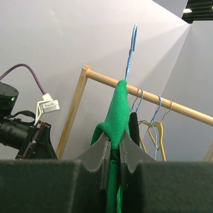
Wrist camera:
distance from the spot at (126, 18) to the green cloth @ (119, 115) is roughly 76 centimeters
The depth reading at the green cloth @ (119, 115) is 13 centimeters.
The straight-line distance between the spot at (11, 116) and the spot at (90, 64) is 47 centimeters.
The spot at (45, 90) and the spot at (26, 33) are 23 centimeters apart.
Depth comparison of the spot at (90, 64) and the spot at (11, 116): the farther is the spot at (90, 64).
